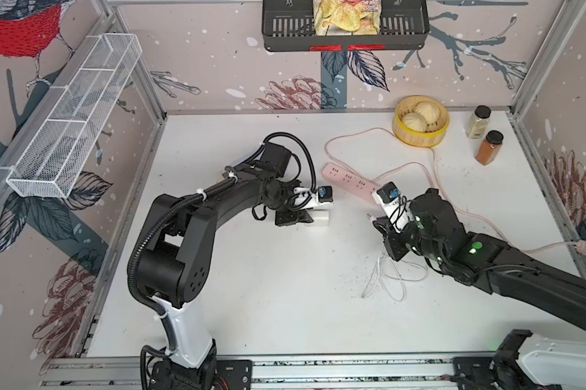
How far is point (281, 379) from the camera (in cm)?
75.8
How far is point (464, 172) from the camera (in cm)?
108.0
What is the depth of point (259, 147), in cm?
81.0
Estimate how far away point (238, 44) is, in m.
1.102
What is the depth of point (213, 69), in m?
1.159
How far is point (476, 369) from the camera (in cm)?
75.1
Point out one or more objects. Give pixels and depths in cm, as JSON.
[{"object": "clear spice jar", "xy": [476, 129], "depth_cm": 112.0}, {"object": "yellow bowl", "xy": [422, 122], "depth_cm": 111.6}, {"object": "brown spice jar", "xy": [487, 152], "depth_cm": 106.4}, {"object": "white wire mesh shelf", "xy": [62, 142], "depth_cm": 74.5}]
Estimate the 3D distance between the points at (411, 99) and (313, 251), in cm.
57.9
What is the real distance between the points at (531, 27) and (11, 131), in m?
1.279
